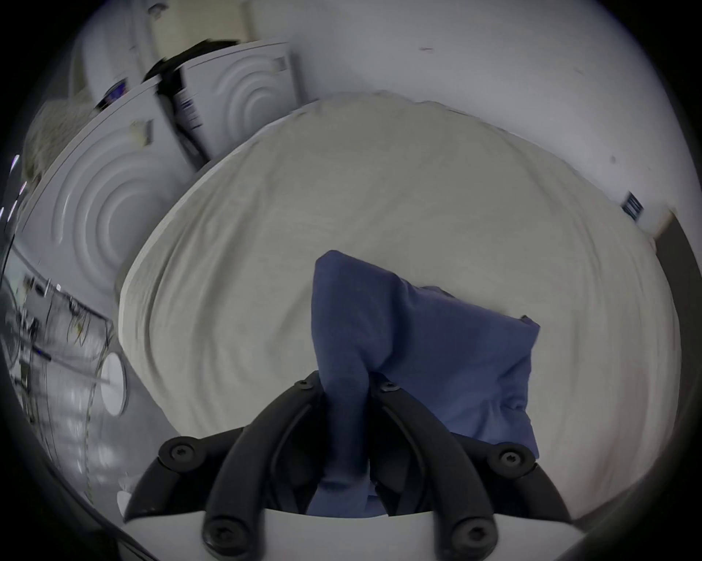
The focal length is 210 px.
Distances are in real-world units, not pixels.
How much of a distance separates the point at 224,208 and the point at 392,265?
0.291 metres

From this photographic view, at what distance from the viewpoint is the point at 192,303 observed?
0.219 m

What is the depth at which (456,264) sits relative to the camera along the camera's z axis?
228 millimetres

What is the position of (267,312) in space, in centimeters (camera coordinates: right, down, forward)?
(-9.0, 3.3, 21.1)

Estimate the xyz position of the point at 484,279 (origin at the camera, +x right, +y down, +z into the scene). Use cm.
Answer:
(16.0, -0.2, 21.7)

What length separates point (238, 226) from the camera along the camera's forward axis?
275 mm

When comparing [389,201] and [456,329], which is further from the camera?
[389,201]

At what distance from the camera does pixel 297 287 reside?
0.222 m

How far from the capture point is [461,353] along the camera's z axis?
0.149m

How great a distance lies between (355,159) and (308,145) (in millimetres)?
132

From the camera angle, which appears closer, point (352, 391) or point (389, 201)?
point (352, 391)

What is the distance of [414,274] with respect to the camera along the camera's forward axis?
0.225 meters

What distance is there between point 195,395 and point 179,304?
12.6cm

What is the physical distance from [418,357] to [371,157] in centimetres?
34.7

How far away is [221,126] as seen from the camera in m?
0.491

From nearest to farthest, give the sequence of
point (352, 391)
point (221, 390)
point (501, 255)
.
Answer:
point (352, 391)
point (221, 390)
point (501, 255)

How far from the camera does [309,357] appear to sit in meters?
0.188

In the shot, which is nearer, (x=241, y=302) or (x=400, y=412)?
(x=400, y=412)

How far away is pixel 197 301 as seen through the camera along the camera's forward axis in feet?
0.723

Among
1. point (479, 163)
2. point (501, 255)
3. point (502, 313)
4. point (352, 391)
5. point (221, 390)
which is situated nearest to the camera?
point (352, 391)

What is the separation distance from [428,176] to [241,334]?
1.174 feet

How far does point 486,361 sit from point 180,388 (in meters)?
0.328

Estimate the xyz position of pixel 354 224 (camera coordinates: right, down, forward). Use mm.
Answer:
(3, -73, 260)
